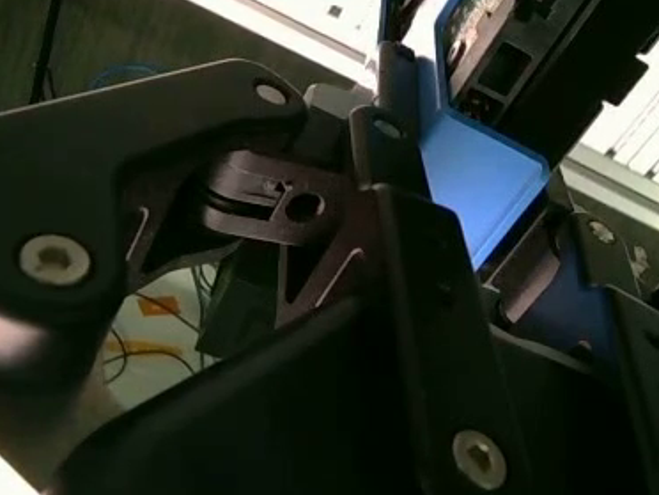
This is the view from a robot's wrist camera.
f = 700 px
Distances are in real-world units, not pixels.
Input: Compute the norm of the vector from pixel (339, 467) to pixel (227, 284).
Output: Roughly 1220 mm in a straight line.
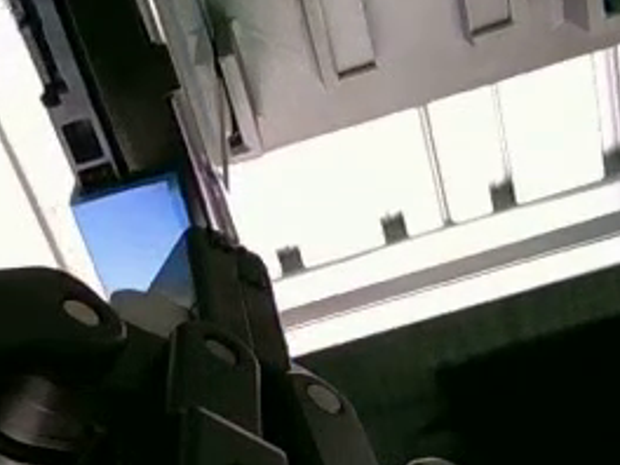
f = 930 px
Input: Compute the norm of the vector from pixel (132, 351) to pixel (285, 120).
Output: Roughly 214 mm in a straight line.
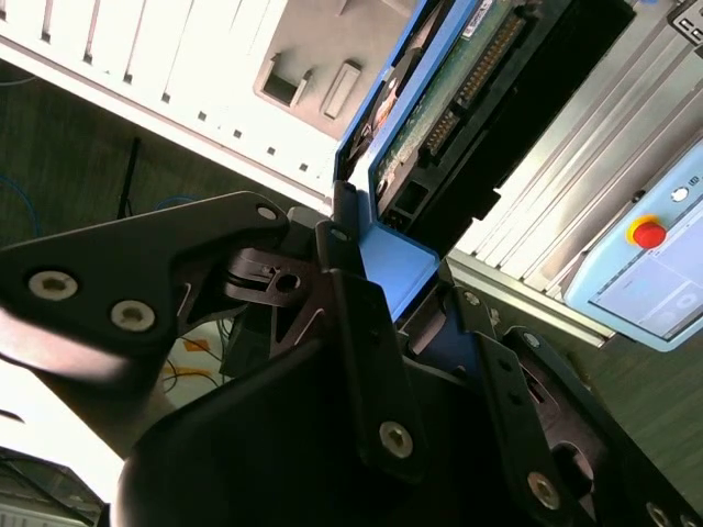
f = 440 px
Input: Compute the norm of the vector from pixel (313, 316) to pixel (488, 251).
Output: Roughly 485 mm in a straight line.
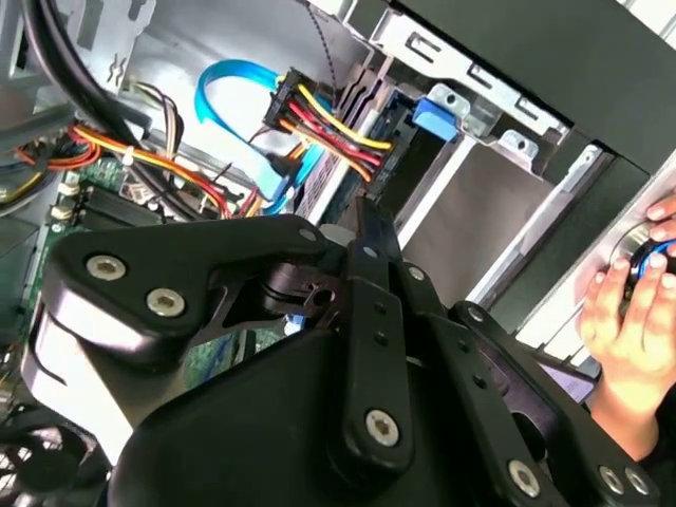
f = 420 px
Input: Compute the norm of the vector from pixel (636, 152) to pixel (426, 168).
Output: Roughly 77 mm in a straight line.
